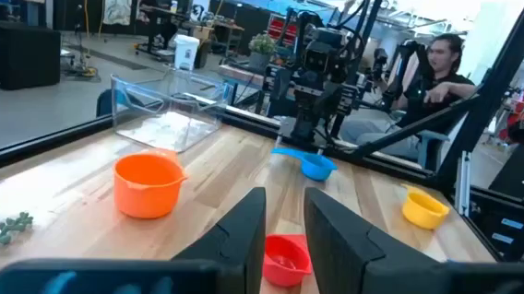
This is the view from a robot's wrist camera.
**Question:** distance from camera to the orange cup near column 149, row 176?
**Answer:** Approximately 41.2 cm

**Question:** Tell me how wide the orange cup near column 149, row 176 is.
**Answer:** Approximately 7.4 cm

